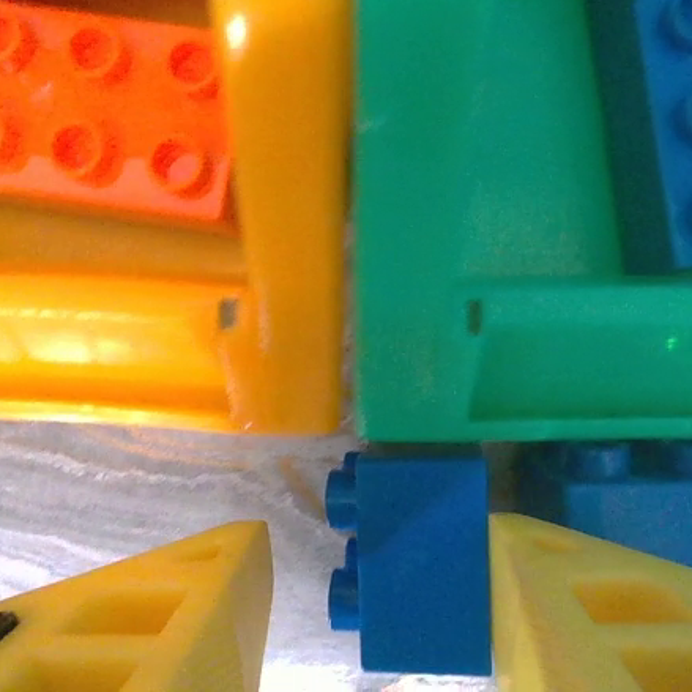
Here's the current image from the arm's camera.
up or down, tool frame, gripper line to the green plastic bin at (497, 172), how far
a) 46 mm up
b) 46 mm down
a)
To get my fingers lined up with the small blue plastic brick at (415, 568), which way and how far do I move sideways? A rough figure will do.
5 mm right.
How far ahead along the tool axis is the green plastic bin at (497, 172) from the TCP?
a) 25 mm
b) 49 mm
b)
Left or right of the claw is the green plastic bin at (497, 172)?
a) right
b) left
a)
